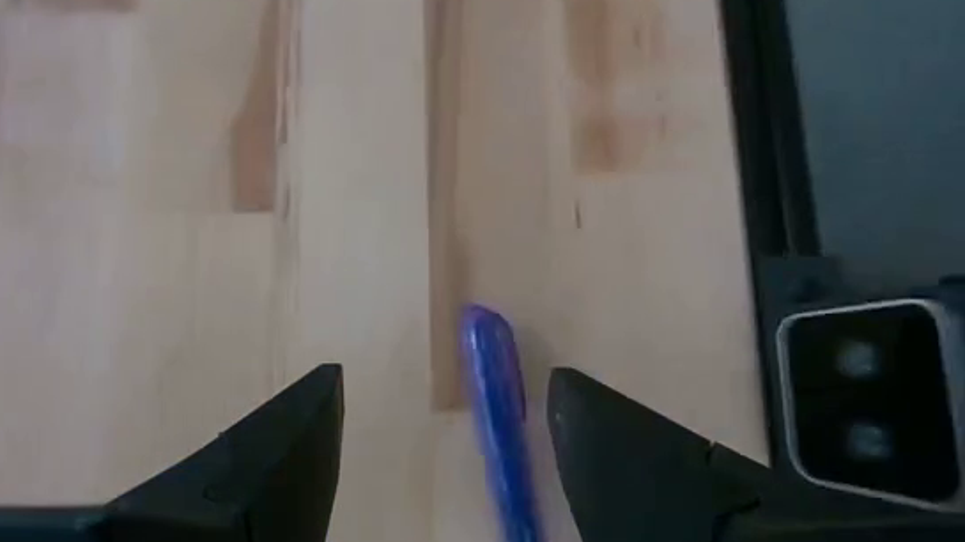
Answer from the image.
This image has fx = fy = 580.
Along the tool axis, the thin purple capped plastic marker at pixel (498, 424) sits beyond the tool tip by 30 millimetres.
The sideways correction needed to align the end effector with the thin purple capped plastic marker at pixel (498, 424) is 14 millimetres to the right.
